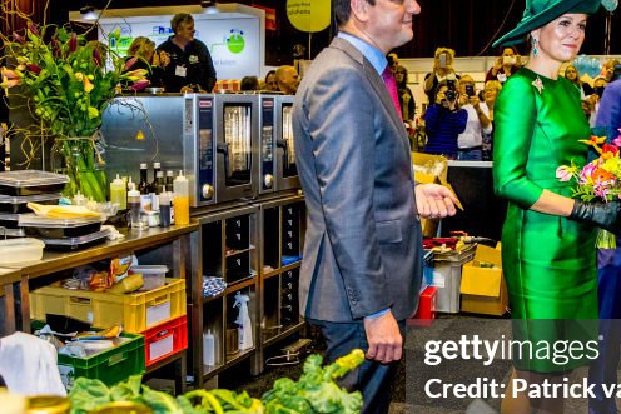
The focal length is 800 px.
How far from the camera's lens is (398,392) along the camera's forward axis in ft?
15.2

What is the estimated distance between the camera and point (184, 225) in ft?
13.8

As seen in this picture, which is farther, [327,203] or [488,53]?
[488,53]

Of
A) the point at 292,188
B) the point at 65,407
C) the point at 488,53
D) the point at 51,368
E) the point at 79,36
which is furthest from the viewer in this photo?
the point at 488,53

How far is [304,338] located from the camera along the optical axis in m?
5.65

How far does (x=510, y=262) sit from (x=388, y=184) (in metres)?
0.83

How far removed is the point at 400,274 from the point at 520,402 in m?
0.97

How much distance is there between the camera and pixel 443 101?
8.35m

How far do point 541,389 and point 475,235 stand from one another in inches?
145

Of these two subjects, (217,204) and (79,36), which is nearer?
(79,36)

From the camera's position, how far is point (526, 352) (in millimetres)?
2922

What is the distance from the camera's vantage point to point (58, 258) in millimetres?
3209

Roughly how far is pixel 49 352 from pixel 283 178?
12.6 feet

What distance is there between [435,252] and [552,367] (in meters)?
3.10

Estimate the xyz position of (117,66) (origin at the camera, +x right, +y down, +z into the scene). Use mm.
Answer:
(-929, -672, 3824)

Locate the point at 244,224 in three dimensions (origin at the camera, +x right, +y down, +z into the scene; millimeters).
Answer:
(-417, 112, 5041)

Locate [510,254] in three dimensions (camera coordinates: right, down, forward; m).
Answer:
(0.74, 0.18, 3.02)

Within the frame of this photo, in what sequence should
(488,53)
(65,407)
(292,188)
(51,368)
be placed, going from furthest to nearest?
1. (488,53)
2. (292,188)
3. (51,368)
4. (65,407)

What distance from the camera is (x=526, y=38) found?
10.6 ft

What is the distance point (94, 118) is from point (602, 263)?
99.4 inches

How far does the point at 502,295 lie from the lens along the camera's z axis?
6.13 m

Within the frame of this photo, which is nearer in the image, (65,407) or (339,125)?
(65,407)

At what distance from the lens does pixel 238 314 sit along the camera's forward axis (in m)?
4.91
